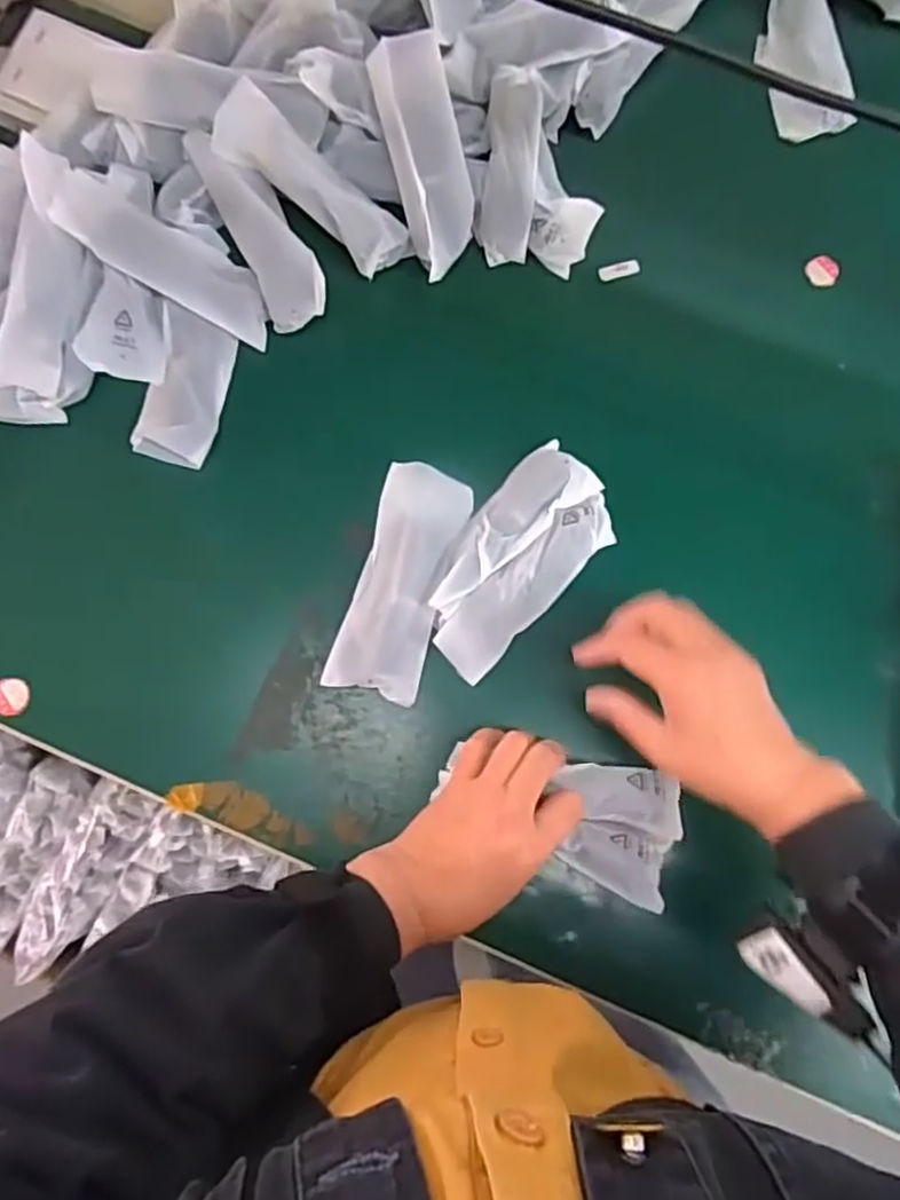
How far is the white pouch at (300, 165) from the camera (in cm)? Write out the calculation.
Edges: (221, 105), (391, 266)
Real span ≈ 16.3 cm
Span in the image = √((391 − 221)² + (266 − 105)²) = 234 px
Focal length ≈ 770 px
Distance = focal length × real span / span in the image = 770 × 16.3 / 234 = 53.6 cm
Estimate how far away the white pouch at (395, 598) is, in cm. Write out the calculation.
Edges: (438, 471), (367, 690)
Real span ≈ 15.3 cm
Span in the image = √((438 − 367)² + (690 − 471)²) = 230 px
Distance = focal length × real span / span in the image = 770 × 15.3 / 230 = 51.2 cm
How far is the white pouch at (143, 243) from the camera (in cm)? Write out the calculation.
Edges: (21, 168), (266, 322)
Real span ≈ 19.8 cm
Span in the image = √((266 − 21)² + (322 − 168)²) = 289 px
Distance = focal length × real span / span in the image = 770 × 19.8 / 289 = 52.8 cm
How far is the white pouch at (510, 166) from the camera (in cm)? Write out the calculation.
Edges: (519, 67), (501, 264)
Real span ≈ 14.3 cm
Span in the image = √((519 − 501)² + (264 − 67)²) = 198 px
Distance = focal length × real span / span in the image = 770 × 14.3 / 198 = 55.6 cm
